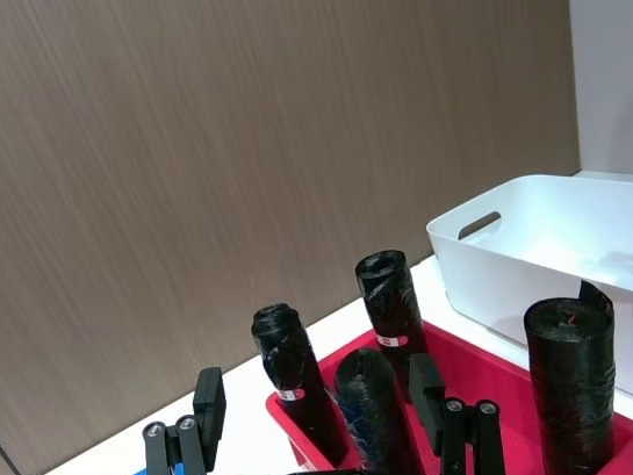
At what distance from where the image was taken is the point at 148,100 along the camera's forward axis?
48.6 centimetres

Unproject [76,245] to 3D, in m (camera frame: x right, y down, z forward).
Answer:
(-0.259, 0.009, 0.481)

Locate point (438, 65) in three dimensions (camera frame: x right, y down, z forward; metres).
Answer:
(0.178, -0.251, 0.668)

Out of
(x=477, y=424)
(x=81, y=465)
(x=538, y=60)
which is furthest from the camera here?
(x=538, y=60)

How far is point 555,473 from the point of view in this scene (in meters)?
0.305

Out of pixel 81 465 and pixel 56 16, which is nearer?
pixel 56 16

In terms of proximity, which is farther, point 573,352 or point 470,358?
point 470,358

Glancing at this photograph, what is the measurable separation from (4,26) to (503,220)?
609mm

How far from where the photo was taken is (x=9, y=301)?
1.513 ft

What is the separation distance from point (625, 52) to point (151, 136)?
29.15 inches

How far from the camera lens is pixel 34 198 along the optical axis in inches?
17.82

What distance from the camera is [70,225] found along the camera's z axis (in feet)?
1.556

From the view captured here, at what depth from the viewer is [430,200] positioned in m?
0.714

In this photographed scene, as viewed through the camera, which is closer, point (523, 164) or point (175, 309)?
point (175, 309)

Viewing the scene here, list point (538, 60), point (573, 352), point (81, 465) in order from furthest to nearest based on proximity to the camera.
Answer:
point (538, 60), point (81, 465), point (573, 352)

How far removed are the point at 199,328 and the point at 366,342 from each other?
0.229 meters

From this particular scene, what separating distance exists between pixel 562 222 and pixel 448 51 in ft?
0.955

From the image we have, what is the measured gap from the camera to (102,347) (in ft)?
1.697

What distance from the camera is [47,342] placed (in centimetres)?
48.7

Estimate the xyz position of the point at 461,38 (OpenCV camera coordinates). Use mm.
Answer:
(216, -295, 678)

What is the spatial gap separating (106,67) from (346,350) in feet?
1.239

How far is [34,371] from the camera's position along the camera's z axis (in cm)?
48.6

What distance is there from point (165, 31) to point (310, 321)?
0.410m
